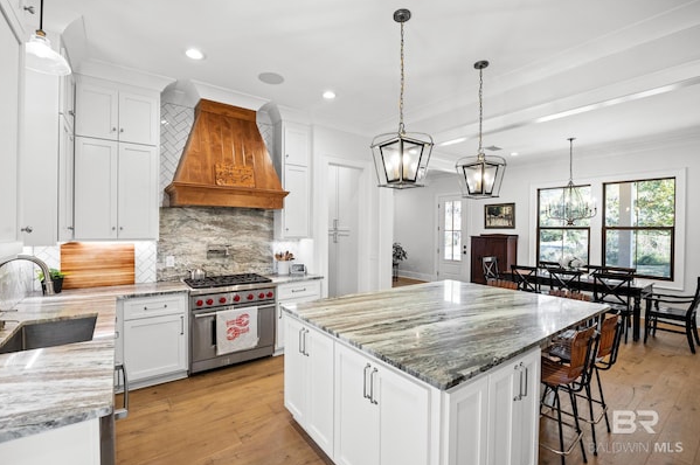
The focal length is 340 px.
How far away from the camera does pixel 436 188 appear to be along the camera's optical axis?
892 cm

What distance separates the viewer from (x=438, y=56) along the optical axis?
2877 mm

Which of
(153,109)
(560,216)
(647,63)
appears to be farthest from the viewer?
(560,216)

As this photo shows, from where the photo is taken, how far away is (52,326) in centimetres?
202

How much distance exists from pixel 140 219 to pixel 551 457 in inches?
152

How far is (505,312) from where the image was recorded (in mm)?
2447

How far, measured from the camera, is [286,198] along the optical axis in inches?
164

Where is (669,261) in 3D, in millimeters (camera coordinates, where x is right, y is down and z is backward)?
(5152, 462, -5512)

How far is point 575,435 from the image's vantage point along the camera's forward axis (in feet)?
8.07

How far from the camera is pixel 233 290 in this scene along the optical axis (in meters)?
3.41

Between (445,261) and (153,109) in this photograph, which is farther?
(445,261)

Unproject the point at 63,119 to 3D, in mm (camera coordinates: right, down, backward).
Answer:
(-2134, -840, -2457)

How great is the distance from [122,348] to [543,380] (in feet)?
10.8

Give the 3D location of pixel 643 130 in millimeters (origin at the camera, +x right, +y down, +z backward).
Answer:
(4228, -1477, -4907)

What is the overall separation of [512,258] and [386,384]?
21.1ft

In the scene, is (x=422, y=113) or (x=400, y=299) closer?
(x=400, y=299)

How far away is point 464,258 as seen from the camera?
836cm

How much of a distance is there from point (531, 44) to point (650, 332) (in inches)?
187

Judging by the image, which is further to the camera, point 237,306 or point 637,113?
point 637,113

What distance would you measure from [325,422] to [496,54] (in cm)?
310

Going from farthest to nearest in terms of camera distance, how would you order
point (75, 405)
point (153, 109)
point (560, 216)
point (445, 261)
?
point (445, 261)
point (560, 216)
point (153, 109)
point (75, 405)

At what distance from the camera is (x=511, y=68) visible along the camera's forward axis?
10.0ft

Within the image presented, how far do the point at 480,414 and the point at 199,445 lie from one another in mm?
1906
